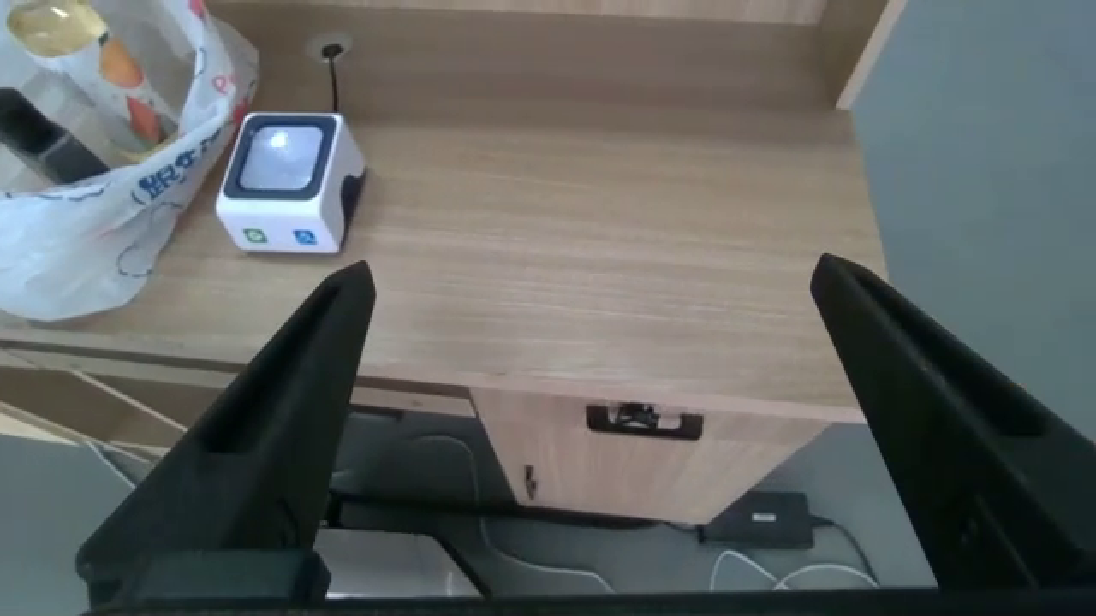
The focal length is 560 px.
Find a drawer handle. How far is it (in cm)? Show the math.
Position in the image: (634, 421)
Edges: (586, 414), (703, 426)
Span in pixels = √((703 − 586)² + (426 − 414)²) = 118 px
Physical span ≈ 10.5 cm
Depth = focal length × physical span / span in pixels = 560 × 10.5 / 118 = 49.8 cm
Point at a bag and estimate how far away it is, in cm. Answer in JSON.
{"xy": [86, 231], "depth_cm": 44.1}
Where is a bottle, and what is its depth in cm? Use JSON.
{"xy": [52, 151], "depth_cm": 44.4}
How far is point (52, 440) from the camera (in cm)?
116.9
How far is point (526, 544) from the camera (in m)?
1.040
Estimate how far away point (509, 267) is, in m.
0.490
